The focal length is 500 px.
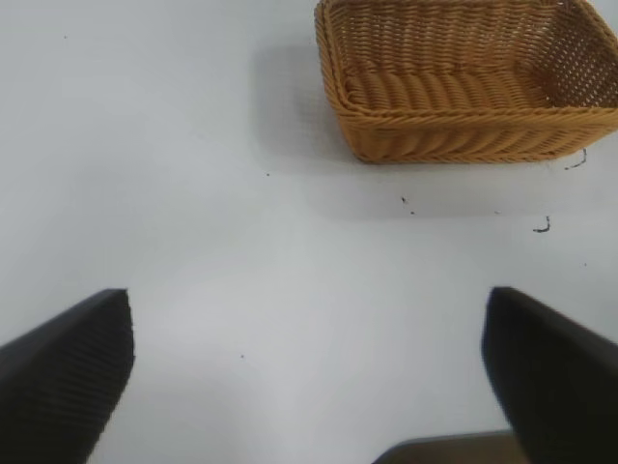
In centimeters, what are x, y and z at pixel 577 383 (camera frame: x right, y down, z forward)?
(4.4, 2.8, 8.5)

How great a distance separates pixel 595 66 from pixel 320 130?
0.797ft

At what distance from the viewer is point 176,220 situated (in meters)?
0.386

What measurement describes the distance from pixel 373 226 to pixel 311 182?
6.6cm

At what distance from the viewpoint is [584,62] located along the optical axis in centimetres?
44.6

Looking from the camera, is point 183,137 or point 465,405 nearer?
point 465,405

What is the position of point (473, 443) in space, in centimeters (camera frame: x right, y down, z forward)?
(9.5, 13.5, 30.2)

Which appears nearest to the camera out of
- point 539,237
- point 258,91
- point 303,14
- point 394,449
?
point 394,449

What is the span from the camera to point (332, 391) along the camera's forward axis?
31.6cm

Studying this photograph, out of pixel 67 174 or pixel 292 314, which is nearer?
pixel 292 314

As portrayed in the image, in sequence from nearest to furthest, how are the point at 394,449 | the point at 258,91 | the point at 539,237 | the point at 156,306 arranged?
the point at 394,449 < the point at 156,306 < the point at 539,237 < the point at 258,91

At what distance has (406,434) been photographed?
0.304m

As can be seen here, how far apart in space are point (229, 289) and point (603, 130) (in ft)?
1.030

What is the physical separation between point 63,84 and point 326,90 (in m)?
0.260

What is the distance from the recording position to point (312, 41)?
532 mm

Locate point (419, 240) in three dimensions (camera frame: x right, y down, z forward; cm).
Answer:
(8.1, 1.6, 38.9)

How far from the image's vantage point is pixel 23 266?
13.96 inches

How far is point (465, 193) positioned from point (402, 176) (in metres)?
0.055

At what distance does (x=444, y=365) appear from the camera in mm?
330

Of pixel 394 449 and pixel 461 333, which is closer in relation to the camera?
pixel 394 449

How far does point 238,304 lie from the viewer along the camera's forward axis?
0.348m

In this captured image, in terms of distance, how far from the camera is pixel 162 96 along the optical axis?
467 millimetres

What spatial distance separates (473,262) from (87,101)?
1.199ft
